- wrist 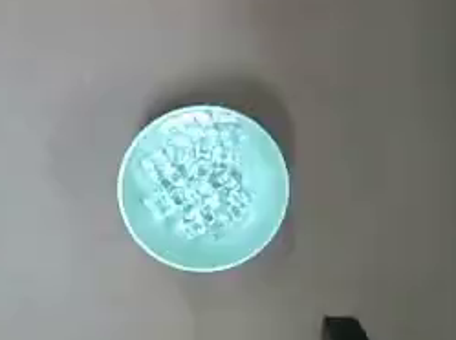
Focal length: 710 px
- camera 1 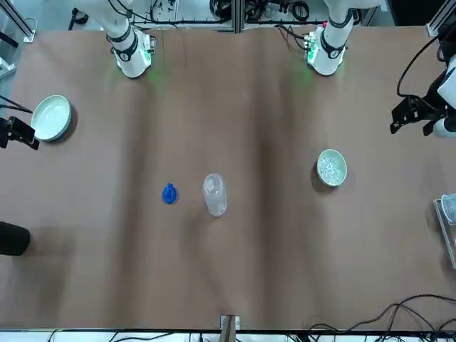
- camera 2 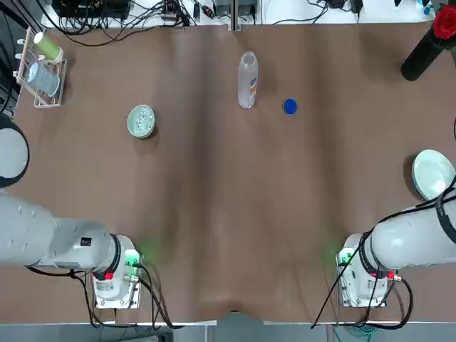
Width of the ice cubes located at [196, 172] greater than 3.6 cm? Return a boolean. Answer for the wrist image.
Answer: True
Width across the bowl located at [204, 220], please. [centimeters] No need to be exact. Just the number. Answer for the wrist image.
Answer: 14
